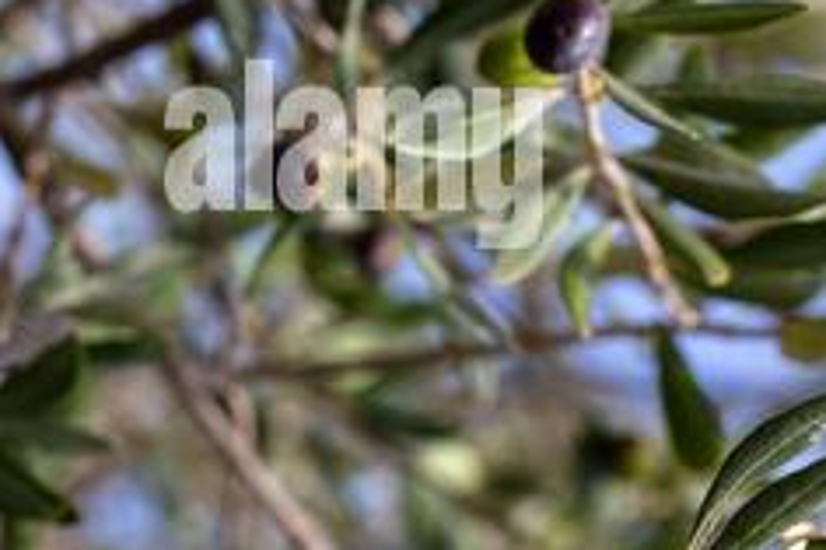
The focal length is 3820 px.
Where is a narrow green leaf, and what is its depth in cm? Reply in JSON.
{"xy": [722, 190], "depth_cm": 83.6}
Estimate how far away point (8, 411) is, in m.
0.882
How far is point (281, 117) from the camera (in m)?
0.884
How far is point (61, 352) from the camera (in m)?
0.876
